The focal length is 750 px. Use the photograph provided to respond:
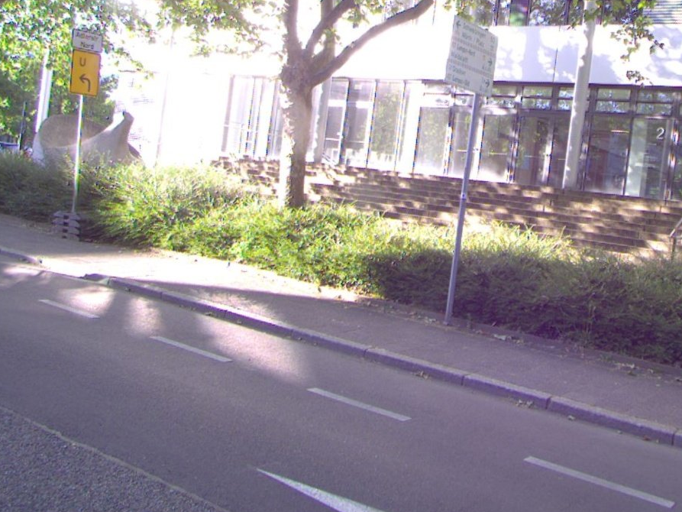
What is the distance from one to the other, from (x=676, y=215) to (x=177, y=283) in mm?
10730

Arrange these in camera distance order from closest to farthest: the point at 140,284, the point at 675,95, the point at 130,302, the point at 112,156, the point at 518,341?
the point at 518,341, the point at 130,302, the point at 140,284, the point at 112,156, the point at 675,95

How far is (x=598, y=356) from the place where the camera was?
8157 millimetres

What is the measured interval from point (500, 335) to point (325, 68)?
528cm

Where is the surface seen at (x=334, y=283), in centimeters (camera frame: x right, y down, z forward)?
(-5, 36, 1082)

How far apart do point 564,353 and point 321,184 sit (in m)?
13.6

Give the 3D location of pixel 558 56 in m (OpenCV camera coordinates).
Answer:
(6.62, -5.81, 21.93)

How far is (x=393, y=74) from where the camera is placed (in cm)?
2590

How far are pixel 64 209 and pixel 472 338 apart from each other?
897cm

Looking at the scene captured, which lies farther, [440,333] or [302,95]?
[302,95]

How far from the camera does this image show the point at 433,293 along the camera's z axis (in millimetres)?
9645

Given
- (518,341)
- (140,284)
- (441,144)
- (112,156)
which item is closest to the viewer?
(518,341)

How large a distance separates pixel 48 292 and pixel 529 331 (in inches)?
223

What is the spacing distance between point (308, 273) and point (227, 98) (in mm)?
22061

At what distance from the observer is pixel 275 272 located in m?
11.5

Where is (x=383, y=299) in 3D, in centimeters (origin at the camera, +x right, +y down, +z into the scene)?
(59, 57, 1024)

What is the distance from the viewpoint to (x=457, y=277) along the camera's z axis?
367 inches

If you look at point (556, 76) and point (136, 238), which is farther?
point (556, 76)

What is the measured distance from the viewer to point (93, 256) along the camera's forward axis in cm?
1230

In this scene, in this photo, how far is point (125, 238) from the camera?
1341 centimetres

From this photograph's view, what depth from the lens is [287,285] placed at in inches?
436

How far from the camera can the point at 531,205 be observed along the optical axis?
56.1ft

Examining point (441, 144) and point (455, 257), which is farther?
point (441, 144)
